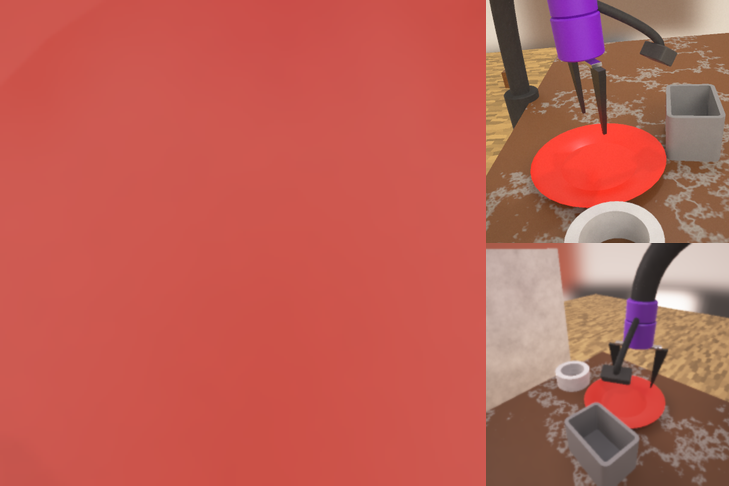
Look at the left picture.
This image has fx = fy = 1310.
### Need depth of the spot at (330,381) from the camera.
Approx. 19.1 cm.

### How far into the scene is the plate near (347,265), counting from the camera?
Approx. 18.1 cm.

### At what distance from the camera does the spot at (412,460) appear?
Approx. 19.7 cm.

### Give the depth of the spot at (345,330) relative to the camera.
Approx. 18.6 cm.

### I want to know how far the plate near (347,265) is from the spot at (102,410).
Approx. 4.4 cm.

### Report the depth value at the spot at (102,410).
Approx. 19.7 cm.

